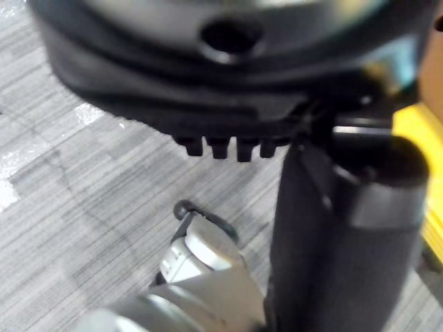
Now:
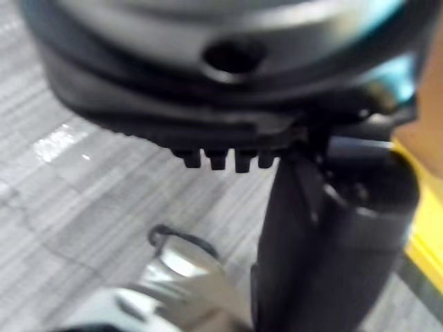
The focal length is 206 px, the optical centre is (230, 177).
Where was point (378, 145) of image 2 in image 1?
moved
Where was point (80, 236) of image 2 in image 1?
[112, 201]
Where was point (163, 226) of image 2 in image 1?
[188, 202]
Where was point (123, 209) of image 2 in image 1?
[153, 180]
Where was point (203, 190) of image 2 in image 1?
[231, 171]
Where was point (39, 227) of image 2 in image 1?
[76, 187]
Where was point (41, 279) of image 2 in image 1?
[75, 235]
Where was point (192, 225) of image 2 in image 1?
[217, 205]
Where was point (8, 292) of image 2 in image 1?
[44, 243]
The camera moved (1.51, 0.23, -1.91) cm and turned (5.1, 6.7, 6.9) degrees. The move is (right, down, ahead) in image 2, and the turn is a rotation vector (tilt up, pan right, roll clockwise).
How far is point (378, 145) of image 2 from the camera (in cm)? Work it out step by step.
In image 1: it moved, so can't triangulate
Estimated depth ≈ 4.6 cm
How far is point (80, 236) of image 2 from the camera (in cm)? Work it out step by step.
In image 1: (112, 201)
Lens distortion: small
With the camera's turn undone = (112, 201) rotated by (-5.1, -6.7, -6.9) degrees = (80, 240)
Disparity in y = 240 - 236 = 4 px, too small to triangulate
Estimated depth ≈ 52.6 cm
